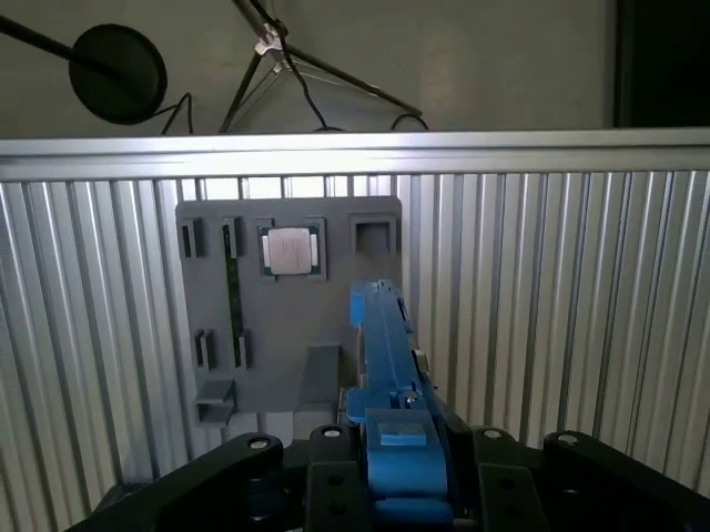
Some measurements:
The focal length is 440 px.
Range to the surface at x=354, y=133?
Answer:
Close to 39.9 cm.
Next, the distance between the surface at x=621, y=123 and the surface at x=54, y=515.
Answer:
Around 134.0 cm, point to point.
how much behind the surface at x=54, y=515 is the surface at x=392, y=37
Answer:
Estimated 64.7 cm.
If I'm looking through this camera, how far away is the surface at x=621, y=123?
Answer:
Its depth is about 109.6 cm.
